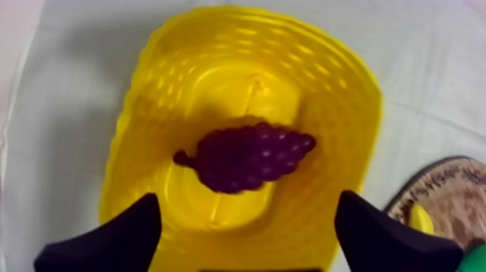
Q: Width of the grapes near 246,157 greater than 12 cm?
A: no
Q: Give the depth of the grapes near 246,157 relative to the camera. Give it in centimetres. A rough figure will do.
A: 26
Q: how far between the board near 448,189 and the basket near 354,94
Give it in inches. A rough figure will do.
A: 10
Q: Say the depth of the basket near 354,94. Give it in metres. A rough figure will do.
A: 0.23
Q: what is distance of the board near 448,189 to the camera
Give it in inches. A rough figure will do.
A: 13
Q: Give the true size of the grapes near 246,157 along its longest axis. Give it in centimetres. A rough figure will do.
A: 13
